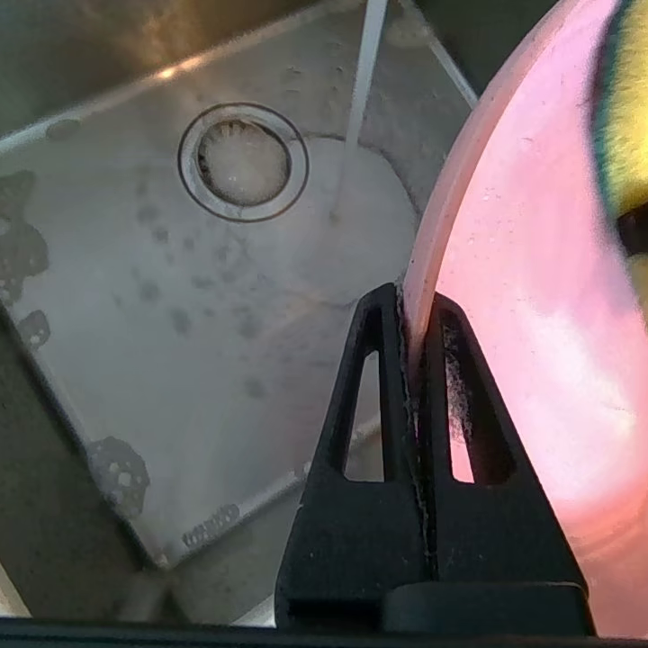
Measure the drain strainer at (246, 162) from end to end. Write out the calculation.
Actual size ≈ 11.7 cm
Opposite edges: (178, 162), (307, 162)
Size in pixels = 307 - 178 = 129 px
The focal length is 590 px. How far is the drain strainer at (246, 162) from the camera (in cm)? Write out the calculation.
Depth = focal length · actual size / size in pixels = 590 · 11.7 / 129 = 53.5 cm
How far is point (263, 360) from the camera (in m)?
0.502
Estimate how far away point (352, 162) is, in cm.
56.0
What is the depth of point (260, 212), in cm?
53.0
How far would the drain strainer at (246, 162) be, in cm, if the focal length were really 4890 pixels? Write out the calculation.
Depth = focal length · actual size / size in pixels = 4890 · 11.7 / 129 = 443.5 cm
